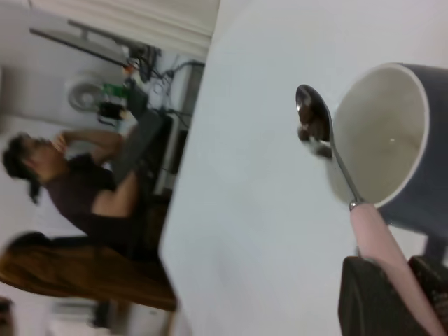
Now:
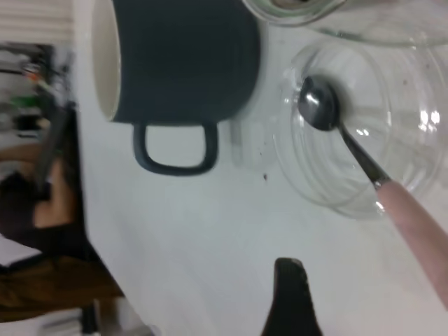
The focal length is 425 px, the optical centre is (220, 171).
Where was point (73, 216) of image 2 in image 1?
[131, 212]
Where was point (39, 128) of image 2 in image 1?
[120, 119]
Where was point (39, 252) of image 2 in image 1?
[85, 235]
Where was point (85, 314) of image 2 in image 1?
[101, 306]
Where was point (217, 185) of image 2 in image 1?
hidden
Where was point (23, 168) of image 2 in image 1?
[95, 151]
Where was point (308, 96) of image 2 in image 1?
out of view
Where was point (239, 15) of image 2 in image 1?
out of view
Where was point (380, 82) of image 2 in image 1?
out of view
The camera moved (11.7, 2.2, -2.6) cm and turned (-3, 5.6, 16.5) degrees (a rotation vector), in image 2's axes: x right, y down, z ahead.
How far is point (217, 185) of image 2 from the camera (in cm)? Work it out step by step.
In image 1: hidden, so can't triangulate
Estimated depth ≈ 34.5 cm
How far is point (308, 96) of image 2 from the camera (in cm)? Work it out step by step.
In image 1: out of view, so can't triangulate
Estimated depth ≈ 22.1 cm
